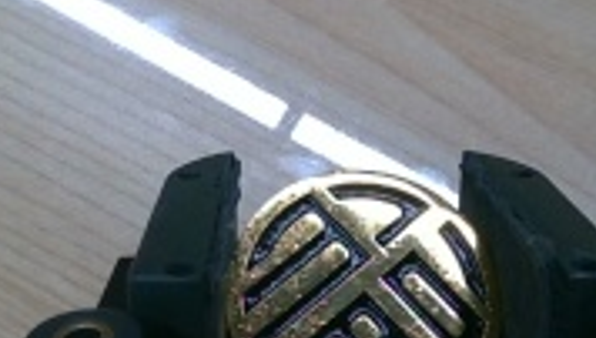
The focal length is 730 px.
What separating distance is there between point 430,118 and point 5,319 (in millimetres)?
81

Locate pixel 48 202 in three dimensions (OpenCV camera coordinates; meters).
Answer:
(-0.043, 0.006, 0.125)

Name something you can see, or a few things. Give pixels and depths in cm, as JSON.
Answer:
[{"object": "round gold-and-black knob", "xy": [359, 306], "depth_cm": 7.9}]

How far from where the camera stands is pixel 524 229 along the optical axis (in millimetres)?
76

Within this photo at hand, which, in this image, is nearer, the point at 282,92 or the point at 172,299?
the point at 172,299

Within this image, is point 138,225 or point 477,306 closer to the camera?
point 477,306

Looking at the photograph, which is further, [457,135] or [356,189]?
[457,135]

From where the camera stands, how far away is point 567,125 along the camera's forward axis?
5.28 inches

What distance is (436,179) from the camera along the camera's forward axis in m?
0.129

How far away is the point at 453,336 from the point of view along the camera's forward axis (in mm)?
78

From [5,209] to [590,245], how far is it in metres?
0.095

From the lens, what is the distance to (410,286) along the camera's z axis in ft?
0.261

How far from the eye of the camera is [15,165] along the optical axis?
0.128 metres

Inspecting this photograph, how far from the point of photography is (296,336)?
7.8 centimetres

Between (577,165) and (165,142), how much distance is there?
0.074m

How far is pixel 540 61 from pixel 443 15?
0.021m

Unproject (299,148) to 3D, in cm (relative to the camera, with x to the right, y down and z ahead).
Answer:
(0.0, -0.4, 13.1)

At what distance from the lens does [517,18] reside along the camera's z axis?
14.5cm
